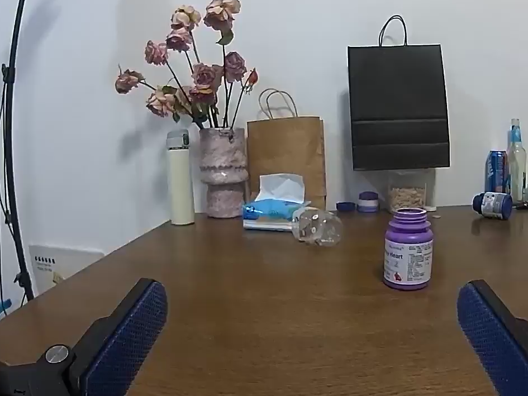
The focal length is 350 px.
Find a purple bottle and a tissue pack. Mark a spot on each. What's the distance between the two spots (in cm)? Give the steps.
Purple bottle: at (408, 248), depth ≈ 41.2 cm
Tissue pack: at (274, 205), depth ≈ 76.2 cm
Gap across the image ≈ 20.4 cm
Depth gap = 76.2 − 41.2 = 35.0 cm
Distance = √(gap across the image² + depth gap²) = √(20.4² + 35.0²) = 40.5 cm
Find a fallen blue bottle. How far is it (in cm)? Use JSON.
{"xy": [493, 204], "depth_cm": 79.8}
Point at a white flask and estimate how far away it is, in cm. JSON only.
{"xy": [181, 178], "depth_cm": 81.2}
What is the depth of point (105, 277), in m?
0.455
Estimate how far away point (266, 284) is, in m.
0.459
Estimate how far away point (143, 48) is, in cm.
96.4
